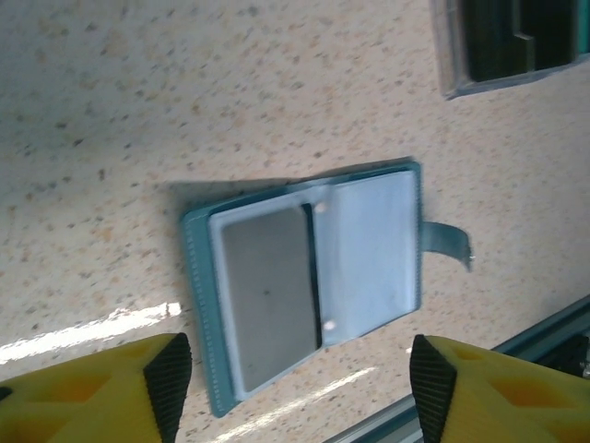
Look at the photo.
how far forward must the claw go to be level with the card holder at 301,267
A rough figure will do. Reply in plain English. The forward distance from the fingertips along the approach axis to the card holder at 301,267 is 9 centimetres.
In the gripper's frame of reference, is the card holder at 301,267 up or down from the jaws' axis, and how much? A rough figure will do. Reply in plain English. The up/down offset of the card holder at 301,267 from the tool axis, in the gripper's own frame, is 3 centimetres down.
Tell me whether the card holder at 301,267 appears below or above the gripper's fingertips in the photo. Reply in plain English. In the photo, the card holder at 301,267 is above the gripper's fingertips.
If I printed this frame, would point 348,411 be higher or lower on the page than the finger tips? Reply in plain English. Point 348,411 is lower in the frame.
